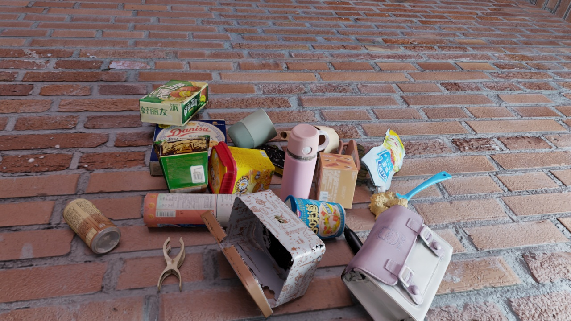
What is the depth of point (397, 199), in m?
0.929
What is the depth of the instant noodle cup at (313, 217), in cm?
83.1
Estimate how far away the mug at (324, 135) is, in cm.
101.6
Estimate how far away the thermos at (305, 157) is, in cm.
86.9
